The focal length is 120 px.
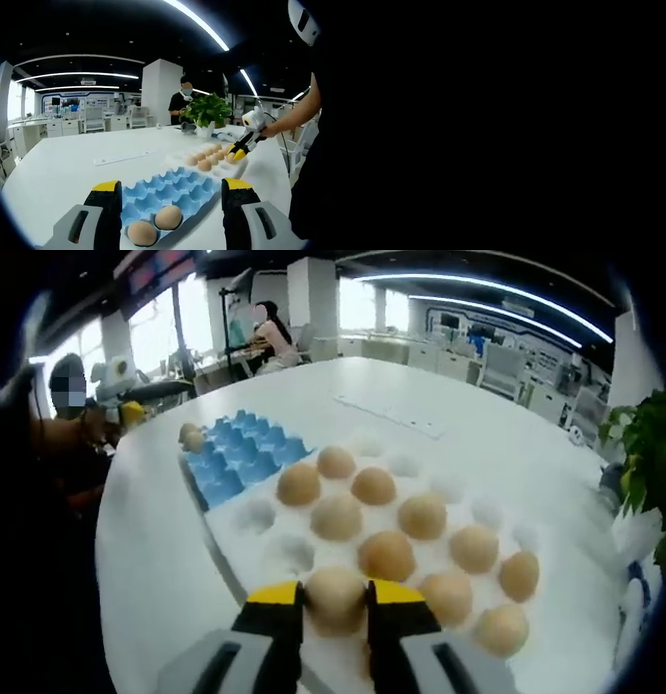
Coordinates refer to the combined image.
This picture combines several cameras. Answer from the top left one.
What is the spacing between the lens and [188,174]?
0.290 metres

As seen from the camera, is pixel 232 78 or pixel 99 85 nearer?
pixel 232 78

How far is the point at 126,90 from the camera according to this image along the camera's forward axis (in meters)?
6.184

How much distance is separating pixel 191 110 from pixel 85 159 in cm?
73.6

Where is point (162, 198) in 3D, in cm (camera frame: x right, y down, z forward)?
(-0.9, 14.8, 20.1)

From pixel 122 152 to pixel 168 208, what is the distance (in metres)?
0.404

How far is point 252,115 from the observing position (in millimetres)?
302

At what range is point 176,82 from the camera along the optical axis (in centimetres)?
361.5

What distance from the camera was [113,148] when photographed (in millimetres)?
531

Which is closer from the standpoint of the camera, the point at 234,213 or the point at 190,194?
the point at 234,213

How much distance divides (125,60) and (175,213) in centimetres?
452.6

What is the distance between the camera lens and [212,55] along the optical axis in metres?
2.844

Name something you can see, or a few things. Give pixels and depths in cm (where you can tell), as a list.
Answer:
- white tray [234, 167]: 30.5 cm
- blue egg tray [177, 188]

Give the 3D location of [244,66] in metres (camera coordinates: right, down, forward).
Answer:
(2.621, -2.003, 2.880)

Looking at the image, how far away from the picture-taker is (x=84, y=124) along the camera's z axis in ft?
6.382

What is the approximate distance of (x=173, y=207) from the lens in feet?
0.488

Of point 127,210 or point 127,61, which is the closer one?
point 127,210

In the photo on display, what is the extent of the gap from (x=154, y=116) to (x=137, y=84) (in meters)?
3.327
